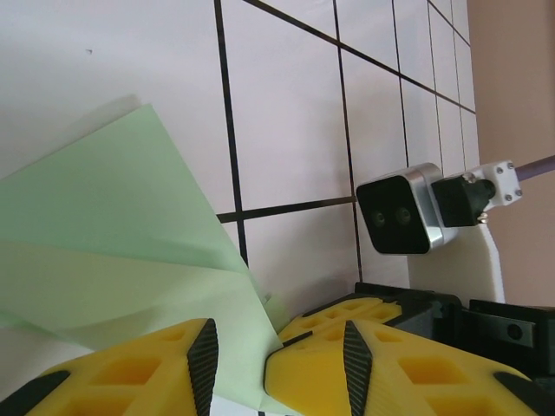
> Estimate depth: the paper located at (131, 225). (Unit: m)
0.113 m.
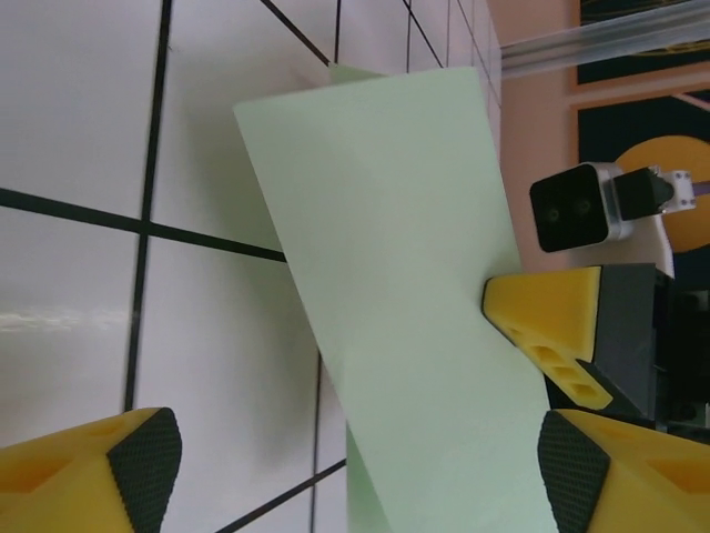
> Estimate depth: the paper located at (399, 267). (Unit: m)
0.148 m.
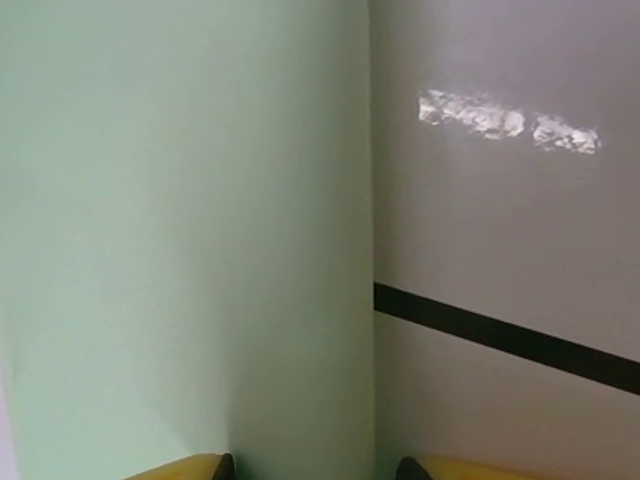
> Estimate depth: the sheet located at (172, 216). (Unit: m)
0.100 m.
